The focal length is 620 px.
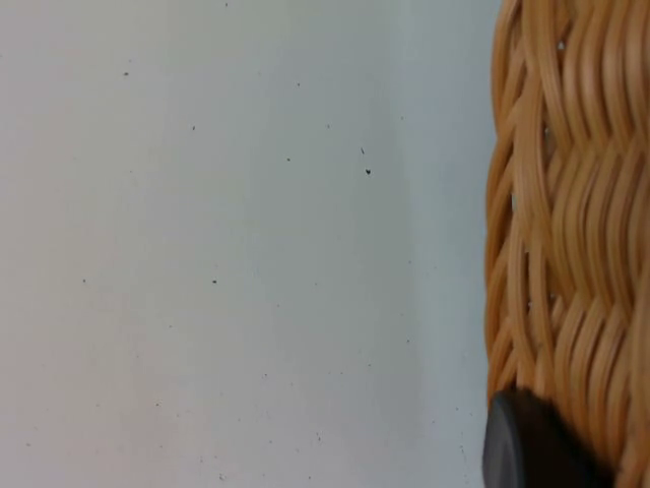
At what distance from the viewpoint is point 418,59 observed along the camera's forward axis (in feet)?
1.05

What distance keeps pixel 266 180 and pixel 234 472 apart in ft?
0.41

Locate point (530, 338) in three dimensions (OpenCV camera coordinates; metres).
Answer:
(0.039, 0.016, 0.122)

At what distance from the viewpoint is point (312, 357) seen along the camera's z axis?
28.2 cm

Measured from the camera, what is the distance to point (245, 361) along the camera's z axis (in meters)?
0.27

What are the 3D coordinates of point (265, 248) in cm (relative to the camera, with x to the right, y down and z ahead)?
(-2.8, -0.3, 27.3)

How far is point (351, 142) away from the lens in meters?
0.30

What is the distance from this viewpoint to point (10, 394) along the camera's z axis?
0.22 meters

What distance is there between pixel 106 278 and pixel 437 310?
16.4 cm

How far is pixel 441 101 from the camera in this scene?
0.33 meters

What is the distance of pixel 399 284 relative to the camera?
30.9 cm

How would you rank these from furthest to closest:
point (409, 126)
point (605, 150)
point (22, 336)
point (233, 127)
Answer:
point (409, 126) → point (233, 127) → point (22, 336) → point (605, 150)

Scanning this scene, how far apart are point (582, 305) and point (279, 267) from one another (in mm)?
180

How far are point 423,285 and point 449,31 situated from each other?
0.14 metres

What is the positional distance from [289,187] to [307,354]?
0.08 meters

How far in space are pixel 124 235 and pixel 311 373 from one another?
10.2 cm

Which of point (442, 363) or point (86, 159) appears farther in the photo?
point (442, 363)

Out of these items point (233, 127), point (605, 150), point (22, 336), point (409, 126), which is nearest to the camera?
point (605, 150)

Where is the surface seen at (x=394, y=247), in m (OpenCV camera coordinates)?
(0.033, -0.004, 0.309)

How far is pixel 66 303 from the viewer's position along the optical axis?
234 millimetres

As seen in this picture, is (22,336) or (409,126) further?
(409,126)

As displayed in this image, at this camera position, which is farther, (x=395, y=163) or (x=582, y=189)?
(x=395, y=163)

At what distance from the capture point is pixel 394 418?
303mm
